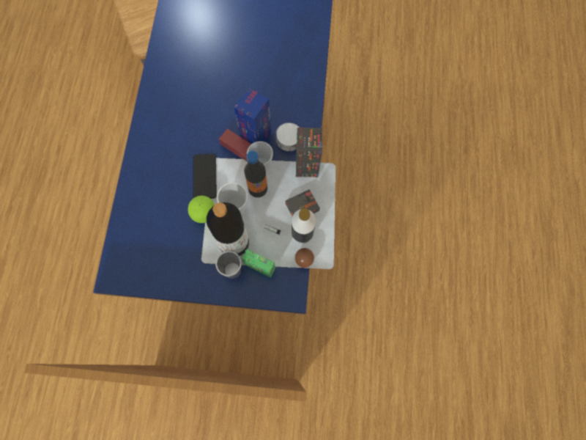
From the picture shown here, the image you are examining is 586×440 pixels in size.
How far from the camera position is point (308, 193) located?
1.394 meters

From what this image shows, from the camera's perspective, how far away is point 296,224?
1.248m

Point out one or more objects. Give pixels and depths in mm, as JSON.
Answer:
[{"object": "block", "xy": [234, 144], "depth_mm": 1429}, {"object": "bottle", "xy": [228, 227], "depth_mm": 1125}, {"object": "ball", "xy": [304, 257], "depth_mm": 1308}, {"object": "cup", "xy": [233, 195], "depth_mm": 1398}]

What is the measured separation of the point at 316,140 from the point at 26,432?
5.804 ft

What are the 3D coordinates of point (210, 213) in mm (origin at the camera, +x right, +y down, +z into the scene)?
(-199, -17, 1130)

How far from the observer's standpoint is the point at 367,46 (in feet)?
8.424

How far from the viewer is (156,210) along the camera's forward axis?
140.4 centimetres

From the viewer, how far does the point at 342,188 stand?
231.5cm

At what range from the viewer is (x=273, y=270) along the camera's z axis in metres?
1.343

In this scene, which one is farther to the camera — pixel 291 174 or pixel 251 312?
pixel 251 312

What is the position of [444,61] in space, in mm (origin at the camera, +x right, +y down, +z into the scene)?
(828, -864, 2544)

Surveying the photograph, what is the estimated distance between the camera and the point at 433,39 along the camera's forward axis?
2.585 m

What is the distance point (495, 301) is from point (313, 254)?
4.071 feet

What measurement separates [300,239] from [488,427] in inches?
52.81

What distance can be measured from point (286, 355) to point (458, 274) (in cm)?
88.8

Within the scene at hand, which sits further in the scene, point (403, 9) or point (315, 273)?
point (403, 9)

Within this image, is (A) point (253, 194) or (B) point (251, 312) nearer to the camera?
(A) point (253, 194)

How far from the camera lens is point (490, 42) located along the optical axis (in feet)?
8.479
